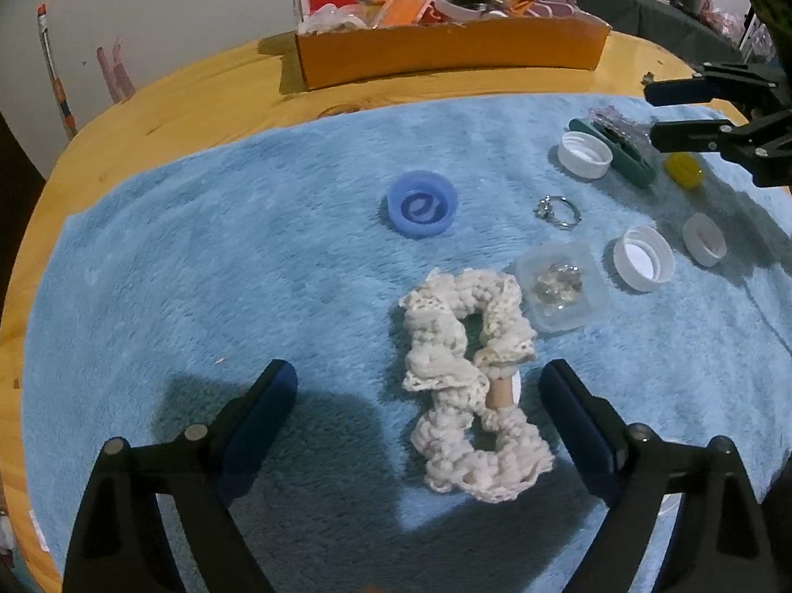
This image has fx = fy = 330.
Q1. Which border of the image, left or right, is farther from the blue towel at (x=223, y=261)?
1. right 2. left
A1. 1

Q2. Suppose a half-photo thumbnail must include the part of the blue towel at (x=223, y=261). Which half, left or right, should it show?
1. right 2. left
A2. 2

